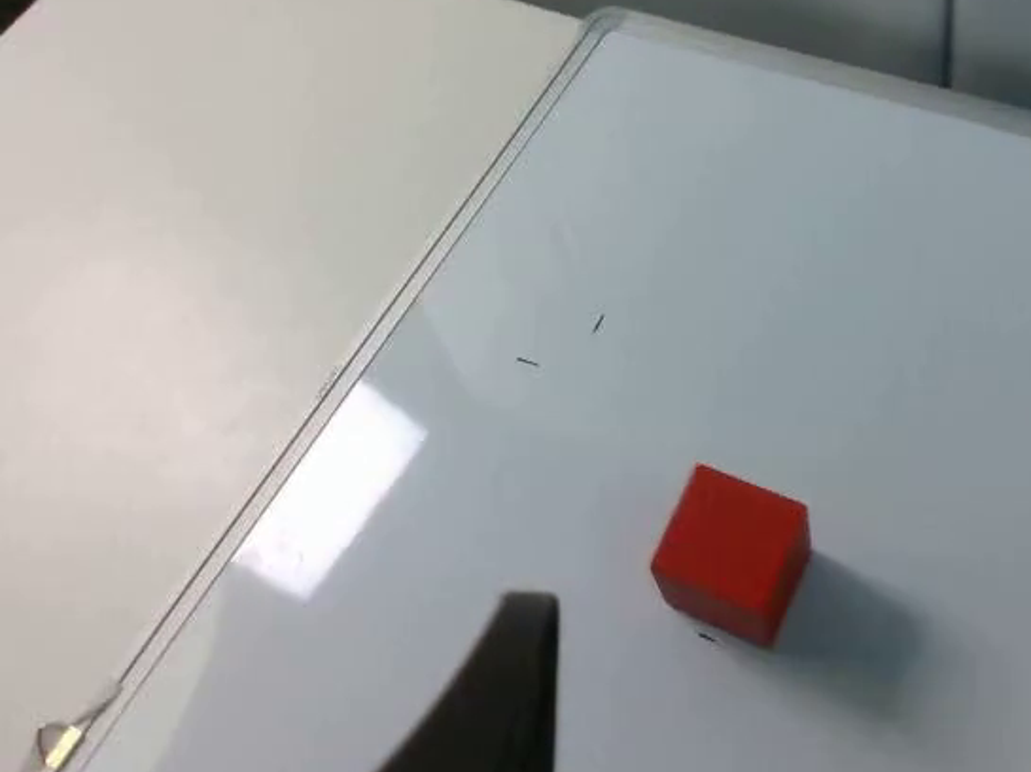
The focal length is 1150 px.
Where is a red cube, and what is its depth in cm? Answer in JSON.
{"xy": [733, 551], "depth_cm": 45.2}
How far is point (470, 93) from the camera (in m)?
0.694
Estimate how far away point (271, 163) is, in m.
0.700
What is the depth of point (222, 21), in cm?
77.6
